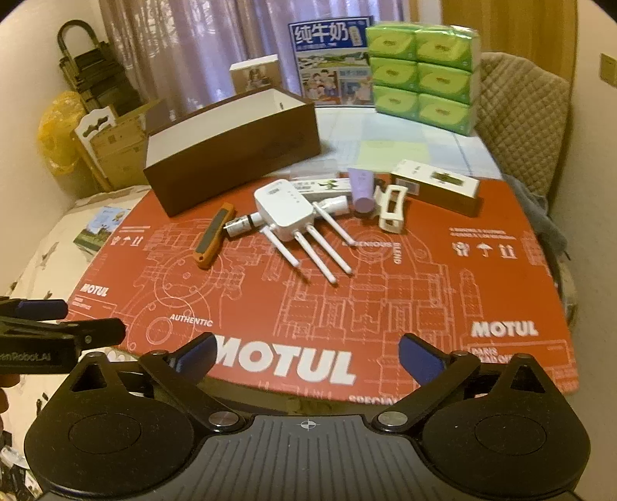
From the camera, the spot at (256, 101) is more distant than the spot at (374, 288) by 30.8 centimeters.
From the lens, the spot at (273, 34) is about 121.9 centimeters away.
The spot at (374, 245) and the spot at (256, 101) sit about 52.5 centimeters from each other.
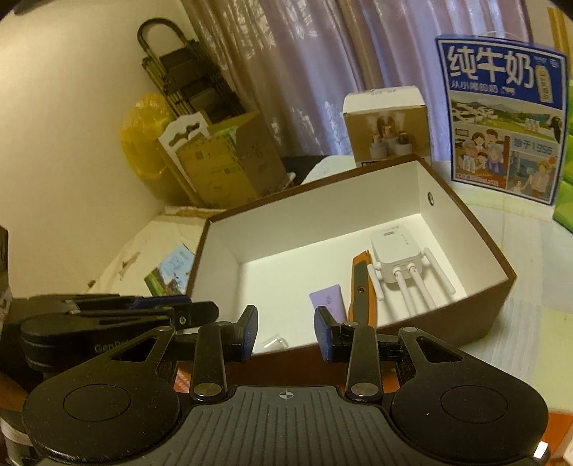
From the lens, the spot at (185, 53) is about 136.3 centimeters away.
The spot at (109, 116) and the spot at (222, 270) sit about 140.6 centimeters from each other.
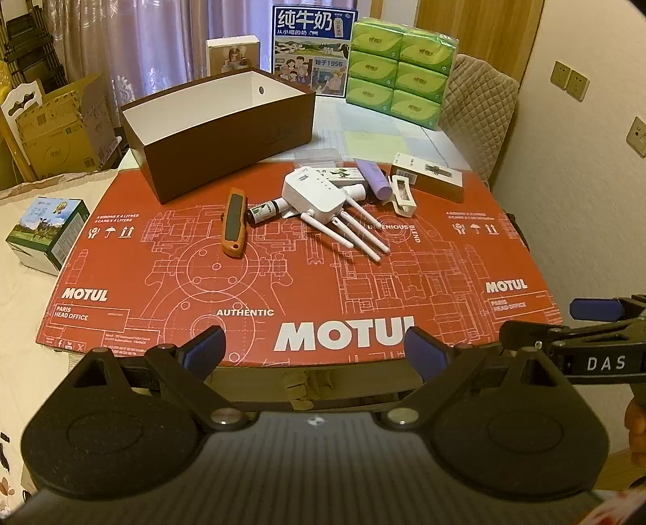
From the lens, the spot at (379, 384) is about 69.8 centimeters away.
The spot at (379, 384) and the spot at (122, 295) sit about 61.6 centimeters from each other.
